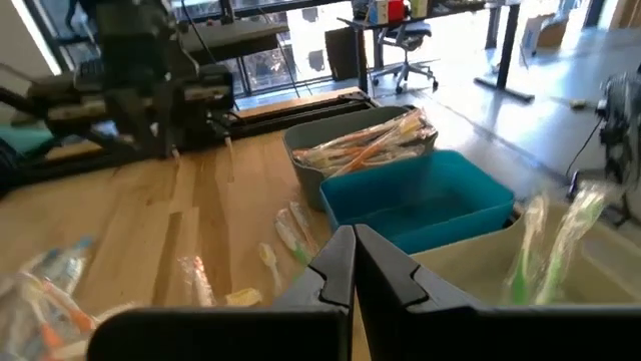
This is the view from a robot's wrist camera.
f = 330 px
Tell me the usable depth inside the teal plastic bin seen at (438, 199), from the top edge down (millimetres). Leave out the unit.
68
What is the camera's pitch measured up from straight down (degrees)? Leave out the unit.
56
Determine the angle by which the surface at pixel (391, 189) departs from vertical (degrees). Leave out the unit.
9
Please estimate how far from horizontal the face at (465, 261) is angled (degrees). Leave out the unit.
84
